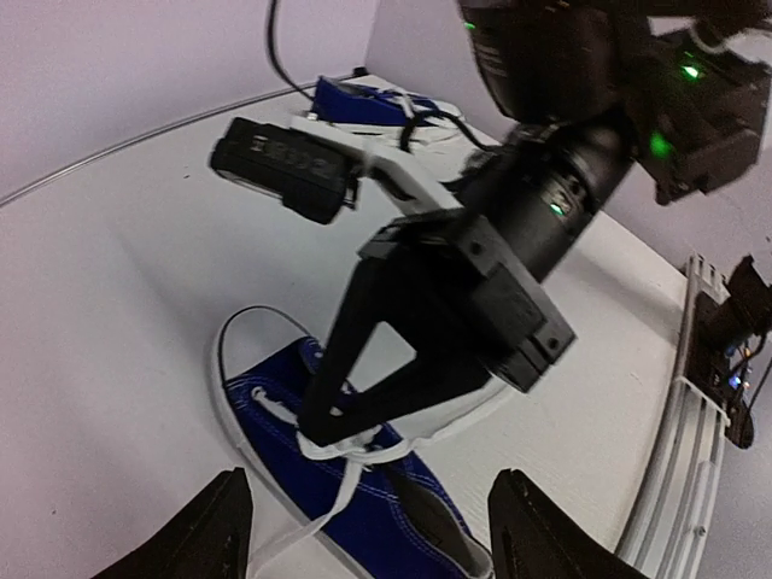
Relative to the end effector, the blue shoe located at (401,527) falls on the right.
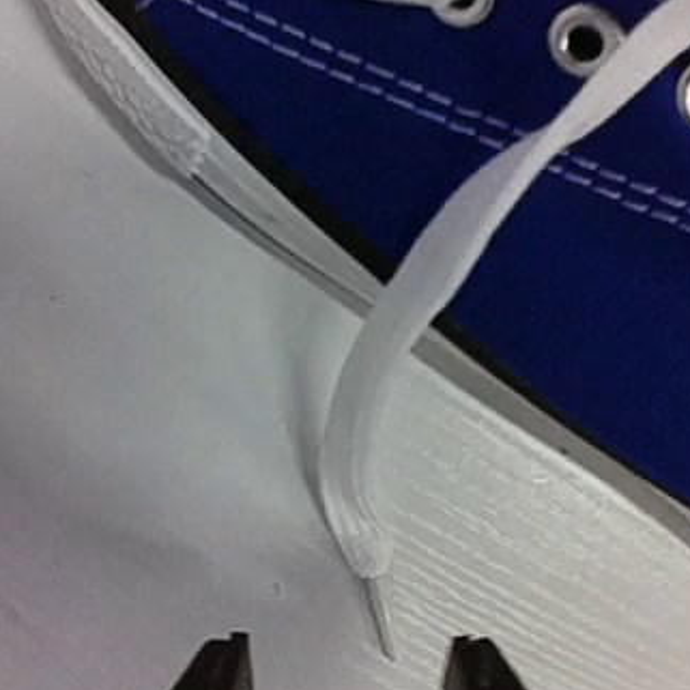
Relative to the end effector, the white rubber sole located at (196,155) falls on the left.
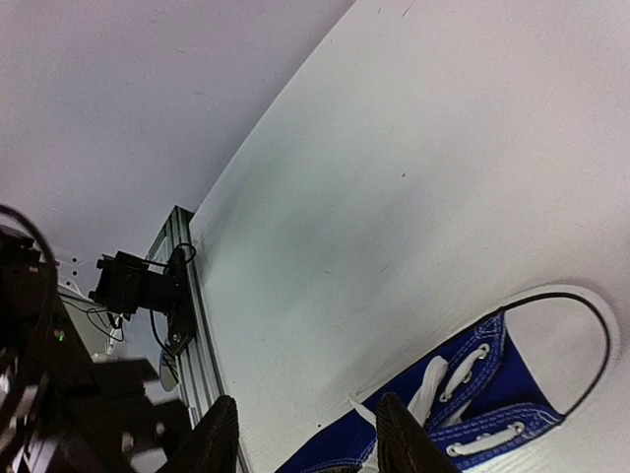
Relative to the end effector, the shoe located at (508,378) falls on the right.
